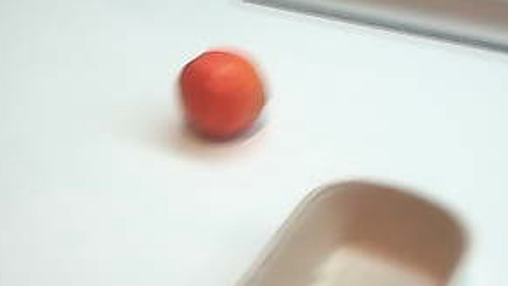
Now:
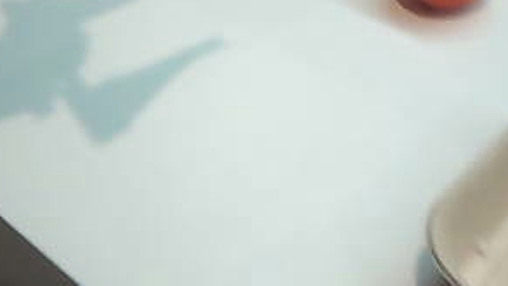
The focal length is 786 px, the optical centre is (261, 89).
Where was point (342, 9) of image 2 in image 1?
[135, 149]
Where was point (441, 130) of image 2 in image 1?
[228, 248]
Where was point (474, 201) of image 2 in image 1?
out of view
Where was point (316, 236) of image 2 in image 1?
out of view
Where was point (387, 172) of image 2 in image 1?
out of view
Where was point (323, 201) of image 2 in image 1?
out of view
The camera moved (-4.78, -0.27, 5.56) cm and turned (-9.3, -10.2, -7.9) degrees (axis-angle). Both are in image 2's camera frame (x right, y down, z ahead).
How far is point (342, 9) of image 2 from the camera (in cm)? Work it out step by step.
Match in image 1: (135, 149)
Lens distortion: small
Without the rotation = (135, 149) rotated by (9.3, 10.2, 7.9) degrees = (278, 13)
Parallax in x = 278 - 342 = -64 px
Pixels from centre = 278 - 261 = 17 px
Depth = (focal length * move right - pixels from centre * move ahead) / parallax = (786 * (-4.78) - 17 * 5.56) / (-64) = (-3757.08 - 94.52) / (-64) = -3851.6 / (-64) = 60.2 cm
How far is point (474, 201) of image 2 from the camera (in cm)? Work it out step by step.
Match in image 1: out of view, so can't triangulate
Estimated depth ≈ 42.2 cm
